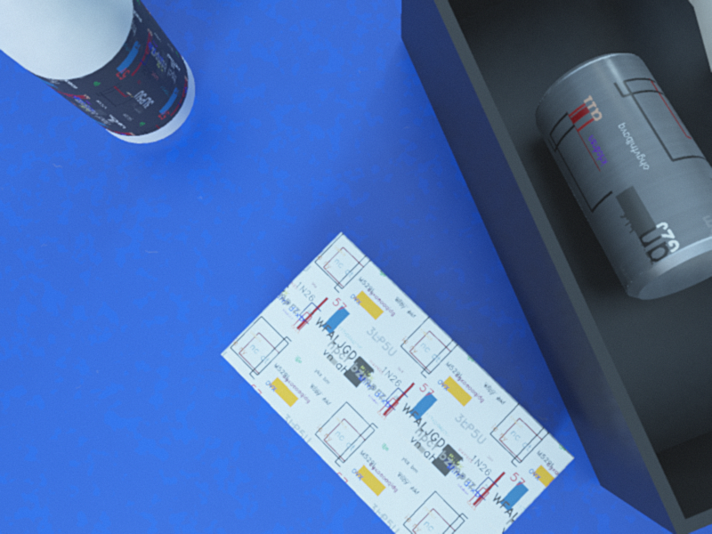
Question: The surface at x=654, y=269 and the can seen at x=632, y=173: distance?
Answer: Straight-line distance, the surface at x=654, y=269 to the can seen at x=632, y=173: 0.050 m.

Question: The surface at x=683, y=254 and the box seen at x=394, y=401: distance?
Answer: Straight-line distance, the surface at x=683, y=254 to the box seen at x=394, y=401: 0.159 m.

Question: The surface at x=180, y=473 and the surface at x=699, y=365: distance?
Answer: Straight-line distance, the surface at x=180, y=473 to the surface at x=699, y=365: 0.317 m.

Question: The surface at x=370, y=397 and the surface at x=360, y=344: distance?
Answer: Straight-line distance, the surface at x=370, y=397 to the surface at x=360, y=344: 0.028 m.

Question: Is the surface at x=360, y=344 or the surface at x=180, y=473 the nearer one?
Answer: Of the surface at x=360, y=344 and the surface at x=180, y=473, the lower depth value goes to the surface at x=360, y=344.

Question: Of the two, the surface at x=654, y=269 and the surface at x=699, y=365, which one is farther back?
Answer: Of the surface at x=654, y=269 and the surface at x=699, y=365, the camera is farther from the surface at x=699, y=365.

